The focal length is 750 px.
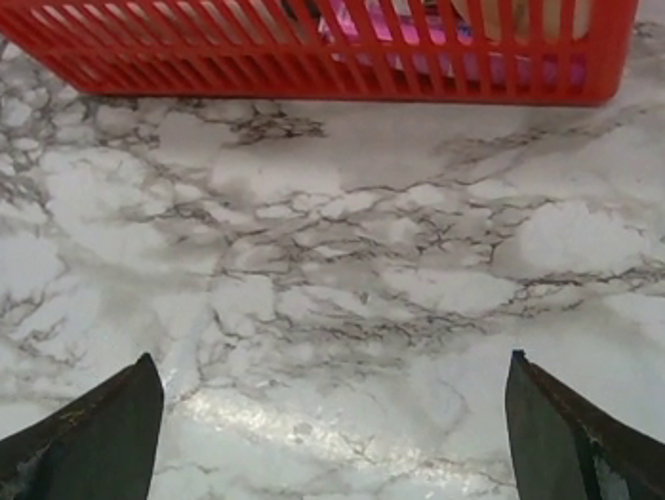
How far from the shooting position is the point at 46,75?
0.59m

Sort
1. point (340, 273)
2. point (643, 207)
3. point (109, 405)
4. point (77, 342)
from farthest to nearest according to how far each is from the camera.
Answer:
point (77, 342)
point (340, 273)
point (643, 207)
point (109, 405)

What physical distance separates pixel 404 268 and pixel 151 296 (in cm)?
16.2

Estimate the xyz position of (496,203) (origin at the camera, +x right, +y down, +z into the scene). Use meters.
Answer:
(0.094, -0.027, 0.427)

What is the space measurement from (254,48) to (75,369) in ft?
0.73

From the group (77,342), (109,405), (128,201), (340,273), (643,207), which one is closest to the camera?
(109,405)

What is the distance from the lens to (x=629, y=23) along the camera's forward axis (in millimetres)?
356

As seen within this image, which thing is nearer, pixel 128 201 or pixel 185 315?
pixel 185 315

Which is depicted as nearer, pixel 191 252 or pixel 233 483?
pixel 233 483

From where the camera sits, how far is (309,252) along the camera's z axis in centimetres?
45.1

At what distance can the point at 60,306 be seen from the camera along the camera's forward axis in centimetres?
49.2

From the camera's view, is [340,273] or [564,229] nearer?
[564,229]

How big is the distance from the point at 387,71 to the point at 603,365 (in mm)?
203

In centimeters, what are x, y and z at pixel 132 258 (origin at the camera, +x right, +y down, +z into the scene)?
(-12.9, 0.6, 49.0)

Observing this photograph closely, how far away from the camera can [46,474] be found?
9.7 centimetres

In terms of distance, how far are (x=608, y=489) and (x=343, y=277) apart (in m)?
0.35

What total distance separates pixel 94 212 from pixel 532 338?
0.31 m

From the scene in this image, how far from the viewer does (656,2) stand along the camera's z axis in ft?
1.48

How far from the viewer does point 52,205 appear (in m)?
0.53

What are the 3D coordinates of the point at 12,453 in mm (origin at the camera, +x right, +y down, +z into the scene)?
(-43, 28, 101)

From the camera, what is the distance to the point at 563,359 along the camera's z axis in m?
0.38

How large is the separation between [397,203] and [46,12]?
0.24 m

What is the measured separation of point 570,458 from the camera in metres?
0.10
